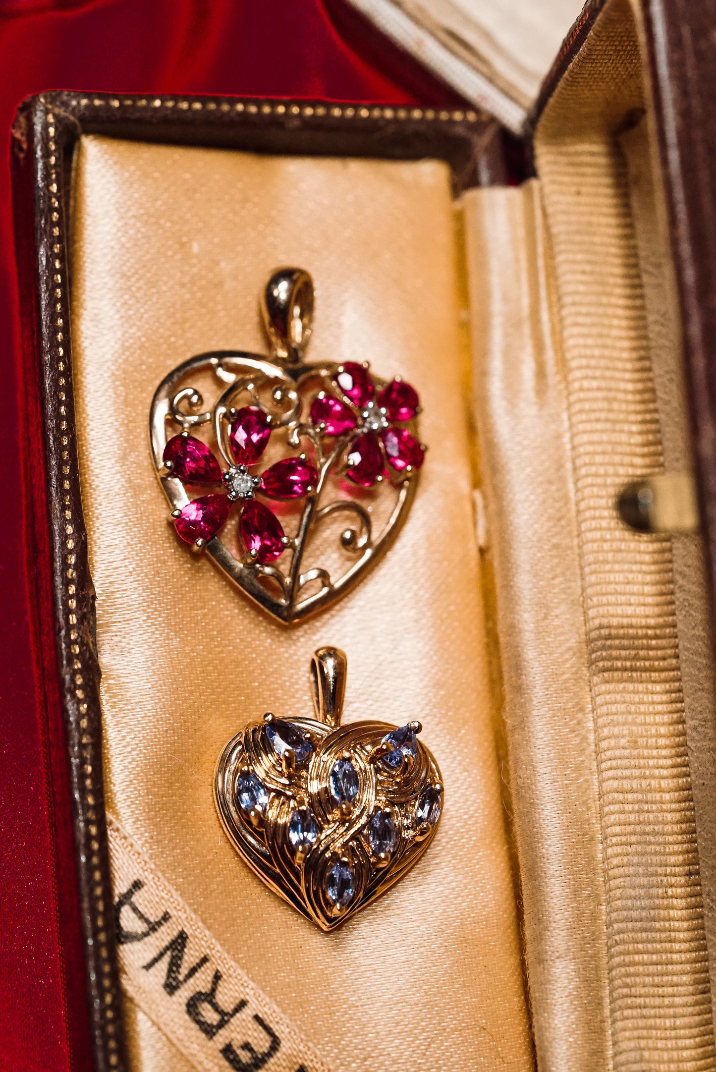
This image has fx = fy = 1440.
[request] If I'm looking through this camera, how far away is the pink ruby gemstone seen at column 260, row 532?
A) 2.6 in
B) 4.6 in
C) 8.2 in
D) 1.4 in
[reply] B
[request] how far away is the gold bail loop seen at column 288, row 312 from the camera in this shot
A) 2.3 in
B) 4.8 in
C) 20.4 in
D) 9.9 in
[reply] B
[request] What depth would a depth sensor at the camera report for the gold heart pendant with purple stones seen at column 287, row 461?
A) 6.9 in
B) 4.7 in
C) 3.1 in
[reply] B
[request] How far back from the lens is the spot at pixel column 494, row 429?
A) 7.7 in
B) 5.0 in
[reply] B
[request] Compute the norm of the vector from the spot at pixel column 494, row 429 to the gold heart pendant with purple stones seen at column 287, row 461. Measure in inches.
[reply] 0.8 in.
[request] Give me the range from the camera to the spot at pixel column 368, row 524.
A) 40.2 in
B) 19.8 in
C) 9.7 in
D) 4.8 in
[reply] D
